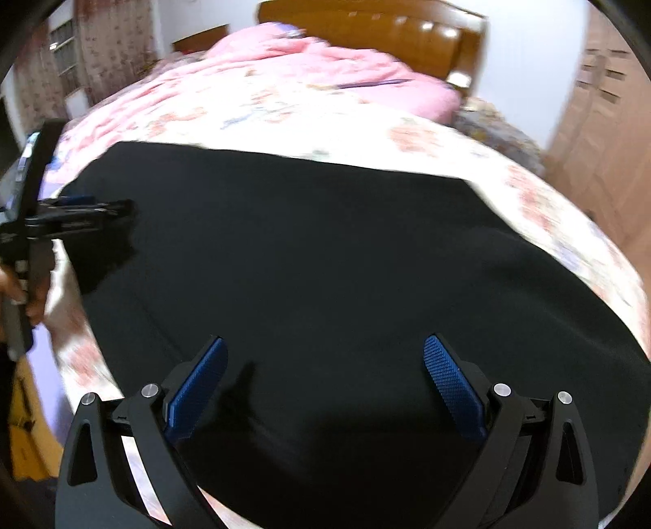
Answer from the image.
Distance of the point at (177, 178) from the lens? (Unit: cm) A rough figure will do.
Roughly 24 centimeters.
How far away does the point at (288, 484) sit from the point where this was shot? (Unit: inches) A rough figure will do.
4 inches.
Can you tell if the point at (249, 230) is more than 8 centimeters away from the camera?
yes
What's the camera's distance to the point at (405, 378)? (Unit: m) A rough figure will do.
Maybe 0.12 meters.
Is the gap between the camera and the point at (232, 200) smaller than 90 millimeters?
no
